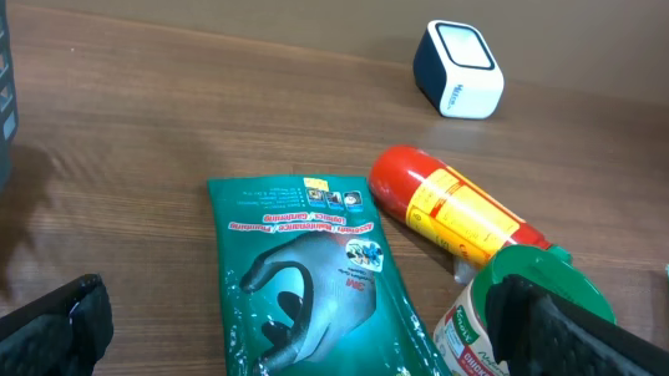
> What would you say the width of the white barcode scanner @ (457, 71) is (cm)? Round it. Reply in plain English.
Edge to edge, the white barcode scanner @ (457, 71) spans 12 cm.
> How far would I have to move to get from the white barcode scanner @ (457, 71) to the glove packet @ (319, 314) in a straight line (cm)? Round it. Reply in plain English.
The segment joining the white barcode scanner @ (457, 71) and the glove packet @ (319, 314) has a length of 37 cm.
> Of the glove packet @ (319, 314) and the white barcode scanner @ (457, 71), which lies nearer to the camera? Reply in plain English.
Of the white barcode scanner @ (457, 71) and the glove packet @ (319, 314), the one nearer the lens is the glove packet.
